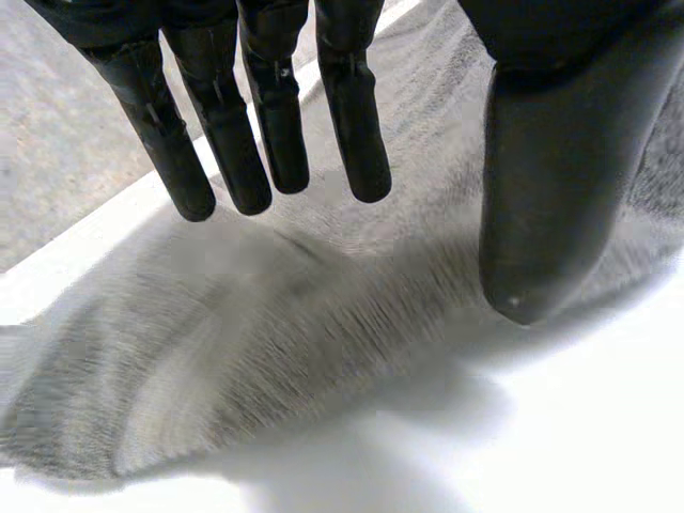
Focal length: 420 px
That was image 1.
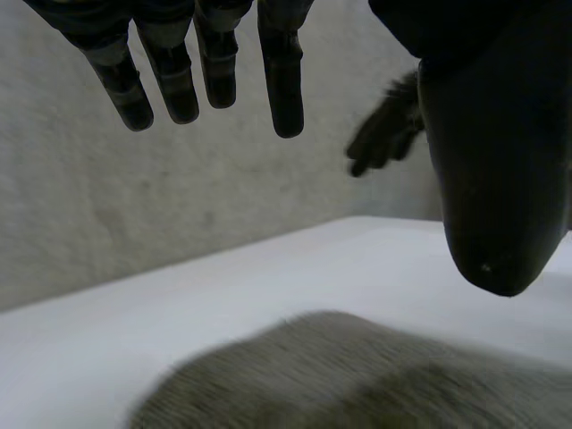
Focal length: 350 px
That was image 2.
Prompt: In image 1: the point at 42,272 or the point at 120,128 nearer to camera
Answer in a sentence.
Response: Between the point at 42,272 and the point at 120,128, the one more in the foreground is the point at 42,272.

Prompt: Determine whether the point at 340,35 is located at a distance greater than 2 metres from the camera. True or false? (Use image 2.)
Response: false

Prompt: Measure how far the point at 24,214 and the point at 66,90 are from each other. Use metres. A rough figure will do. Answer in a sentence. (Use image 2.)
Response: The distance of the point at 24,214 from the point at 66,90 is about 0.19 metres.

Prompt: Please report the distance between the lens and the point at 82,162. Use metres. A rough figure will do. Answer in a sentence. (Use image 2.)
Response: The distance between the lens and the point at 82,162 is 0.54 metres.

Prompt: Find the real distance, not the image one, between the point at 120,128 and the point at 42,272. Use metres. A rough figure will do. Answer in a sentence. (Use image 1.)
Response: The distance separating the point at 120,128 and the point at 42,272 is roughly 0.24 metres.

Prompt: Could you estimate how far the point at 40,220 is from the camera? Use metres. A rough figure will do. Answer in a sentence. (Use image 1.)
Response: The point at 40,220 has a depth from the camera of 0.56 metres.

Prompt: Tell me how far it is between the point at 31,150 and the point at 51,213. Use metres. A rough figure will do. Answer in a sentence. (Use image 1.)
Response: From the point at 31,150 to the point at 51,213 it is 0.08 metres.

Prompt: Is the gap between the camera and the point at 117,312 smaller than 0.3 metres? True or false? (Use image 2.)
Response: false

